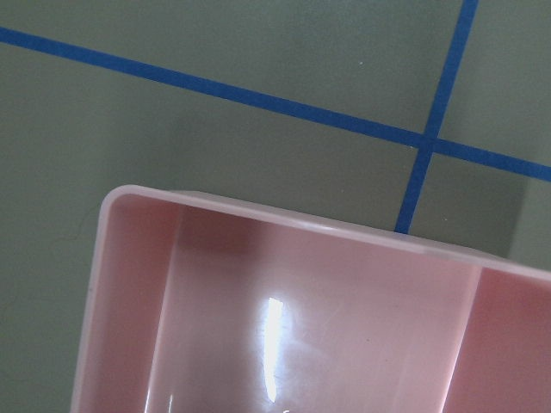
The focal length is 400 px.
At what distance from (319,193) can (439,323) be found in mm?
129

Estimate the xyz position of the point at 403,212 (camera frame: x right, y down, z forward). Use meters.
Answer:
(0.091, 0.005, 0.285)

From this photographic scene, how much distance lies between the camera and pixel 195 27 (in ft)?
0.910

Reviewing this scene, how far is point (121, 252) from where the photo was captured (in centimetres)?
21.2

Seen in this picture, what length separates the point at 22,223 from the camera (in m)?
0.300

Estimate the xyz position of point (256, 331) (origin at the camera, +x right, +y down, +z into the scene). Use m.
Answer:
(-0.015, 0.094, 0.296)

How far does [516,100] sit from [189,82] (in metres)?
0.227

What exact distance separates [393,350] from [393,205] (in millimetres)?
108

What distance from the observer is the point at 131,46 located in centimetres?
28.1

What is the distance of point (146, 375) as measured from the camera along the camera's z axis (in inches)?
11.71

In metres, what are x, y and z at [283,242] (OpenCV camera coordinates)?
(0.005, 0.027, 0.288)

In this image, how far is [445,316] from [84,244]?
0.272m

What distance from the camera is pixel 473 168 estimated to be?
0.279 meters

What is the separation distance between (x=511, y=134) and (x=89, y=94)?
0.981 ft

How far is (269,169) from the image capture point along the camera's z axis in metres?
0.286

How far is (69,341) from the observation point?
309 millimetres

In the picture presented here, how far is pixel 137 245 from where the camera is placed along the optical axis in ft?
0.755

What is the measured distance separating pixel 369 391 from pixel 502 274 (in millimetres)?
128
